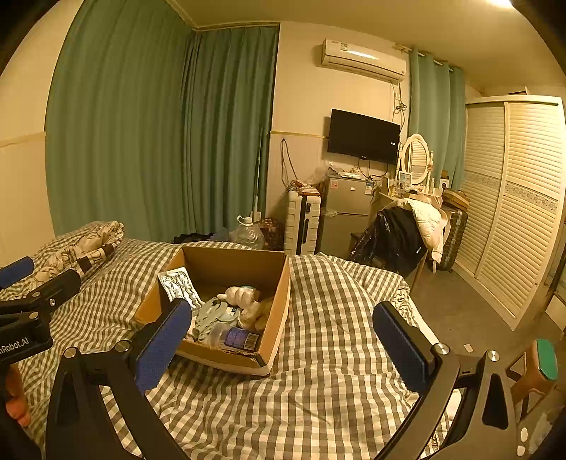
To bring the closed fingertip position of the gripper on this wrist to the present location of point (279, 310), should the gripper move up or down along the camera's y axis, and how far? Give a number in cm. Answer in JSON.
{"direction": "down", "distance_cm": 7.0}

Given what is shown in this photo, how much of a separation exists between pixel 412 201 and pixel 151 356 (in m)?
1.292

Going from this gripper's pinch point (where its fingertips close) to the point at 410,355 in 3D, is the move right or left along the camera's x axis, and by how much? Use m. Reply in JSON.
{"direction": "right", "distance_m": 0.051}

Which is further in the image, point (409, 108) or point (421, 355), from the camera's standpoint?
point (409, 108)

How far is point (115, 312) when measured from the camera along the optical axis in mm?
331

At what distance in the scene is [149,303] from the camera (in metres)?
0.309

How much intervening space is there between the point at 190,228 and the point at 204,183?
527 millimetres

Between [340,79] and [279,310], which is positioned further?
[340,79]

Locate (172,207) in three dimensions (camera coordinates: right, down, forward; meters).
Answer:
(-1.101, -0.294, 1.974)

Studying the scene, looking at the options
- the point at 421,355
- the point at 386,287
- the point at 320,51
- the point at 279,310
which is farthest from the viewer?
the point at 320,51

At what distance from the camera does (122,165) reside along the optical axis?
112.1cm

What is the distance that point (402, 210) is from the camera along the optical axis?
1.078 metres

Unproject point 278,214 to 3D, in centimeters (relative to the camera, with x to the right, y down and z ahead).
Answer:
(-4.7, -22.9, 223.6)

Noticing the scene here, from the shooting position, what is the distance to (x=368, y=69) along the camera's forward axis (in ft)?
5.160

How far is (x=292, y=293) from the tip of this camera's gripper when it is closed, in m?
0.302

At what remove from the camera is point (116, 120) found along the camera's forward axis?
0.945 metres

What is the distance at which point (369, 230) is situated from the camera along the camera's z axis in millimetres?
1231

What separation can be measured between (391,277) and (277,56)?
2278mm

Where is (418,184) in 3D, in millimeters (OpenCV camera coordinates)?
(1405, -544, 1907)

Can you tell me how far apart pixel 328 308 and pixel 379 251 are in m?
0.945

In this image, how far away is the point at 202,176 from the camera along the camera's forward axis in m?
2.121

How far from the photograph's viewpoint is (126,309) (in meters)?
0.340

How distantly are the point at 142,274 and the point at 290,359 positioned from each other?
0.365 metres

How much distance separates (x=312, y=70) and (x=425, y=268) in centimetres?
237.9

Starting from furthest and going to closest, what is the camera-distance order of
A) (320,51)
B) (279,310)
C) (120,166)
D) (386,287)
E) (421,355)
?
1. (320,51)
2. (120,166)
3. (386,287)
4. (279,310)
5. (421,355)

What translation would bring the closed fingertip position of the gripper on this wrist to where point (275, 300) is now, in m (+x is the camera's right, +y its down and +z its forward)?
(-0.011, 0.051, 0.163)

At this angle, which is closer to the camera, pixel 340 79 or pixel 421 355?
pixel 421 355
